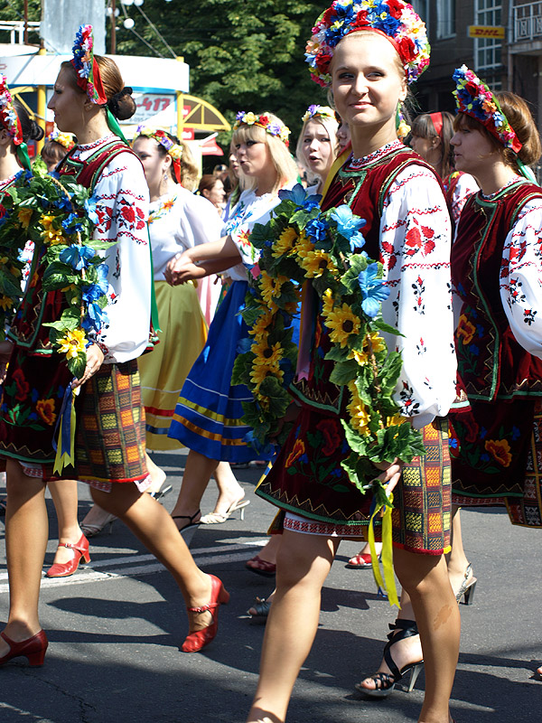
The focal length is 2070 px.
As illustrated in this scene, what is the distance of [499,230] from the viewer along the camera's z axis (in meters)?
7.18

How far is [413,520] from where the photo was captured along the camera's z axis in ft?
18.4

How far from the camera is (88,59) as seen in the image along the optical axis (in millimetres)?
7186

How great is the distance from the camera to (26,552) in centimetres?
713

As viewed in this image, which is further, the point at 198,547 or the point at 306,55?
the point at 198,547

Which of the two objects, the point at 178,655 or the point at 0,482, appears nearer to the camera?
the point at 178,655

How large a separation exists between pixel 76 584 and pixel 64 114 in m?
2.70

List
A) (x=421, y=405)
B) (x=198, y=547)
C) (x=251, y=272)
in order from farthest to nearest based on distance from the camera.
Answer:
(x=198, y=547) > (x=251, y=272) > (x=421, y=405)

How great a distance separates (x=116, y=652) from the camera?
7.64m

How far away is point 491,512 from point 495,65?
143 feet

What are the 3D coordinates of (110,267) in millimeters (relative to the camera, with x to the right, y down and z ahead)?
(-542, -316, 7013)

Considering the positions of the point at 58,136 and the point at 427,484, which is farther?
the point at 58,136

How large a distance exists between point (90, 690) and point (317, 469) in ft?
5.77

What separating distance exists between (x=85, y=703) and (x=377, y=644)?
5.47ft

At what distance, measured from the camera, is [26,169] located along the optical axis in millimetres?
7874

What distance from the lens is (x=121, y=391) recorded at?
7186 mm

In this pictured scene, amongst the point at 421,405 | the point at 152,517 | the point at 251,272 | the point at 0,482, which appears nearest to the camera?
the point at 421,405

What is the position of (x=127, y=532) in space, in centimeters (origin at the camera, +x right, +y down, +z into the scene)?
(-77, 92, 1118)

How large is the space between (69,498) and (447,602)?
4.36m

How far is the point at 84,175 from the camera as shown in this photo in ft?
23.4

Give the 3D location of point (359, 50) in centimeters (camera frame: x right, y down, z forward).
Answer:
(24, -83, 553)

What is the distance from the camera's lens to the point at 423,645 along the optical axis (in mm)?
5734

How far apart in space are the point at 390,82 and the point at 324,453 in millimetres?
1010
